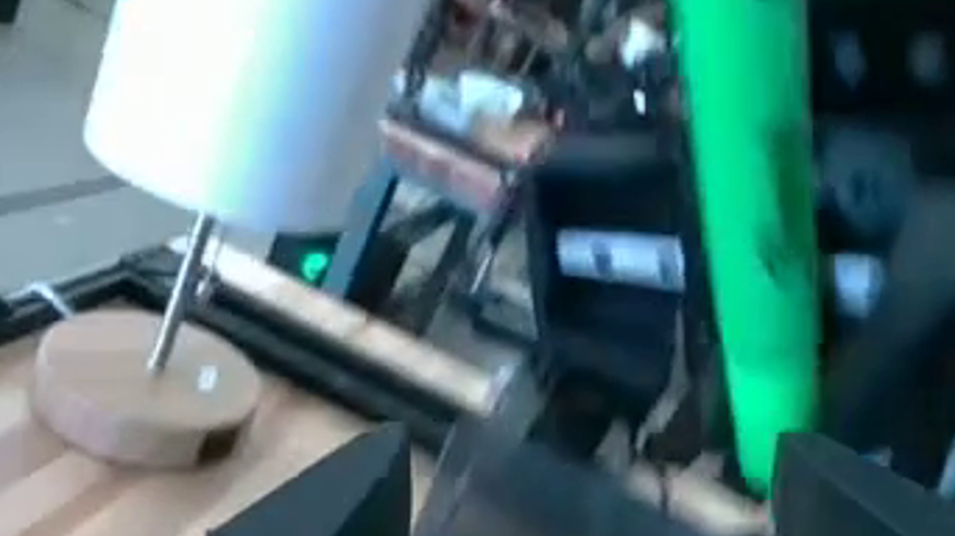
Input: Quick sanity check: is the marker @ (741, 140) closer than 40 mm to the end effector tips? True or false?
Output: false
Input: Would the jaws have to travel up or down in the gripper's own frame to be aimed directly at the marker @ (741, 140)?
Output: up
